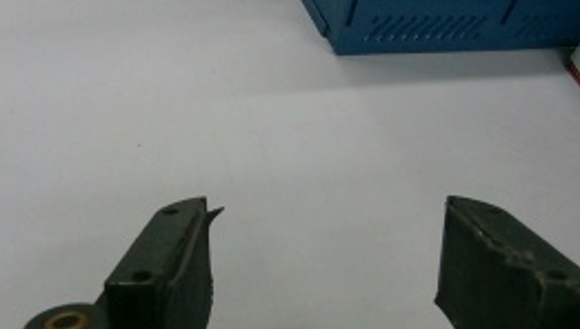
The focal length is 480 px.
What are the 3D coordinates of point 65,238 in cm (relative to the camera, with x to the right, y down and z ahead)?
(-6.8, 2.3, 14.3)

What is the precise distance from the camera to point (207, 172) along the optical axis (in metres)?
0.170

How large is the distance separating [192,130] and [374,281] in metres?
0.087

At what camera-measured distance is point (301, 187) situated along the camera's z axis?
6.77 inches

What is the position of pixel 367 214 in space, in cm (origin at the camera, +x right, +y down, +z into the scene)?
(2.7, 1.8, 16.8)

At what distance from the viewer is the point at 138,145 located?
0.174 meters

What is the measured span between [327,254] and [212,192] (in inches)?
1.75

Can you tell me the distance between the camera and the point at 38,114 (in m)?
0.176

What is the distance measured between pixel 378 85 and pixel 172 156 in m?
0.100

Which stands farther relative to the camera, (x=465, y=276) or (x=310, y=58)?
(x=310, y=58)

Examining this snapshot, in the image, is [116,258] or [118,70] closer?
[116,258]

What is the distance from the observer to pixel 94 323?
64mm

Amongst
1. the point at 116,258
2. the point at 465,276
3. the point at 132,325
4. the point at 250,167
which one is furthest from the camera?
the point at 250,167

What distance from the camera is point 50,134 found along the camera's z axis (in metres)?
0.171

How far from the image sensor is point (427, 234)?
0.545 feet

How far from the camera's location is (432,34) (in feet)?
0.772

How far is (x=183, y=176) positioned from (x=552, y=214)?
13.8 centimetres

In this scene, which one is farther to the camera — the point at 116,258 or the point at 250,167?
the point at 250,167

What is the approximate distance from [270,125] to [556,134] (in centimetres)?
13.0

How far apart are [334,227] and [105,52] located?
0.123m

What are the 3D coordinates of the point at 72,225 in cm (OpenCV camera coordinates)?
(-6.7, 1.9, 14.7)

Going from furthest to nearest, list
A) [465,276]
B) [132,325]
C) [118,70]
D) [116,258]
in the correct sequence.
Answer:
[118,70], [116,258], [465,276], [132,325]

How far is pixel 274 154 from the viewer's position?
0.181 m
